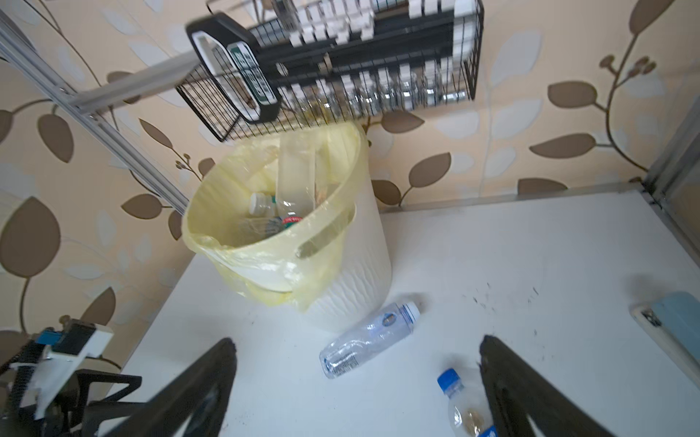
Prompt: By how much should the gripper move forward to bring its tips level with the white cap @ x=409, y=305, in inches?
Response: approximately 9.9 inches

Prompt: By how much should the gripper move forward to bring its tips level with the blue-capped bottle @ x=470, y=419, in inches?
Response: approximately 5.0 inches

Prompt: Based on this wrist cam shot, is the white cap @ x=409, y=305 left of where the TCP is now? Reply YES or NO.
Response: NO

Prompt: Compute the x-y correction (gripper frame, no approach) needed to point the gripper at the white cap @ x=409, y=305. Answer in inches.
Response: right by 3.6 inches, down by 9.2 inches

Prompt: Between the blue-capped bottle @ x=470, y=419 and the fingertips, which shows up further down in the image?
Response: the blue-capped bottle @ x=470, y=419

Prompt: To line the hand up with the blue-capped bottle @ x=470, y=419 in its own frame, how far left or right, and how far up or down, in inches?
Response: right by 6.3 inches, down by 12.1 inches

